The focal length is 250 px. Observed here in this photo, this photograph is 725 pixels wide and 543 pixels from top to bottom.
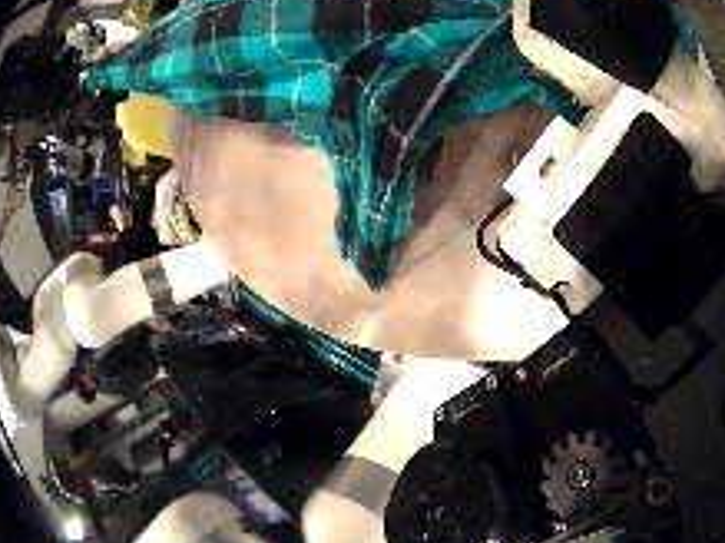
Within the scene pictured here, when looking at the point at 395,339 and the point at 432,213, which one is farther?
the point at 395,339

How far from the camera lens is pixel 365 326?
220mm

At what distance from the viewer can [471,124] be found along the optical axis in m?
0.114

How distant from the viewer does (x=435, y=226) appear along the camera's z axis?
5.96 inches

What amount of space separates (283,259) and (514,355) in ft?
0.735

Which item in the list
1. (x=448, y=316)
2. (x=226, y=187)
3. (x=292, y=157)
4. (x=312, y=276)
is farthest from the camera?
(x=226, y=187)

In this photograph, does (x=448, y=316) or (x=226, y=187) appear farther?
(x=226, y=187)

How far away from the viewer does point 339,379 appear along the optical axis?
1.316ft

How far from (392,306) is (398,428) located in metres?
0.135

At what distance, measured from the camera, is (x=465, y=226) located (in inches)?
5.52

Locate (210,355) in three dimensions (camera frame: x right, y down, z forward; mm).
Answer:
(-300, 170, 452)

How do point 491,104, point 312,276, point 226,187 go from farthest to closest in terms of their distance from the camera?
point 226,187 → point 312,276 → point 491,104

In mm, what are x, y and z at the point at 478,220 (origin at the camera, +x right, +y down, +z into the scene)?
(68, -29, 134)

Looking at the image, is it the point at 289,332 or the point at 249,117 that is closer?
the point at 249,117

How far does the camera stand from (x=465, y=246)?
0.145 metres

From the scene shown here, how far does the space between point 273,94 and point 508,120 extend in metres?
0.200

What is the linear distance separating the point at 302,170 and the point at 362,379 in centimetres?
30.0

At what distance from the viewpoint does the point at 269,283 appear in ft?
0.942

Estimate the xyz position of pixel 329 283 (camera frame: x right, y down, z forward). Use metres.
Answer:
(-0.030, 0.011, 0.226)

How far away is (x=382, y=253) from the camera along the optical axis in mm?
176

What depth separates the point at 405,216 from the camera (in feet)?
0.519

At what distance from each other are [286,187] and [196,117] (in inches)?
9.16

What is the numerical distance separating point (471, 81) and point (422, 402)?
0.285 meters
